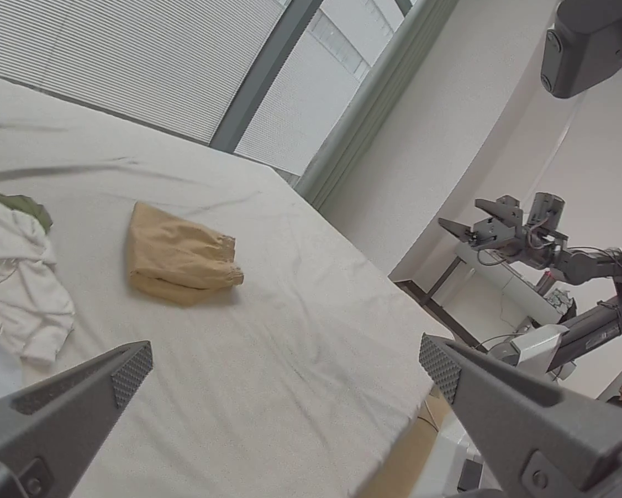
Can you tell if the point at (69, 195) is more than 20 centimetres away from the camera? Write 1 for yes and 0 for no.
1
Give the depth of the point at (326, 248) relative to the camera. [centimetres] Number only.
118.8
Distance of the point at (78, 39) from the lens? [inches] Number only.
28.8
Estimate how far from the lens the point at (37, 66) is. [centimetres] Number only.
67.6
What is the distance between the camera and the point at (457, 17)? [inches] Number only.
68.7
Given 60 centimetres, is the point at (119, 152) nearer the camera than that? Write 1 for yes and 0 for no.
0
